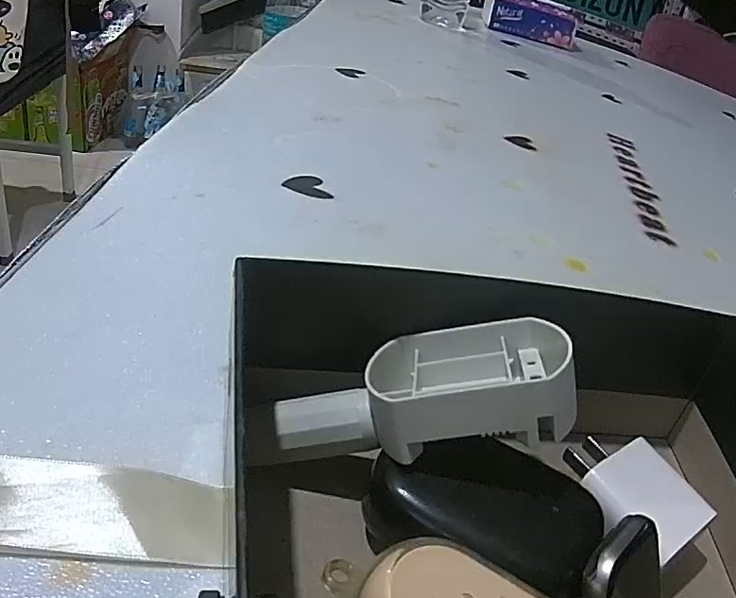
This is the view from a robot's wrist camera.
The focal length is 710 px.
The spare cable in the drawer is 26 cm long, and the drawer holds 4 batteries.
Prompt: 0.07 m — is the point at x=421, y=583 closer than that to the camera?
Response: no

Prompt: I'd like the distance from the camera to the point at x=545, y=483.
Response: Somewhere near 0.211 m.

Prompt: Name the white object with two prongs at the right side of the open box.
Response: a plug-in charger

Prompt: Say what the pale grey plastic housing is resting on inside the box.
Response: a black rounded case

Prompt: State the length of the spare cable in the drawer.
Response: The spare cable is 26 cm long.

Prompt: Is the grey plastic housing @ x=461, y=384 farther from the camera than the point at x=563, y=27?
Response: no

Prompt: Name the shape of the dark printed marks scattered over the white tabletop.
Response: hearts

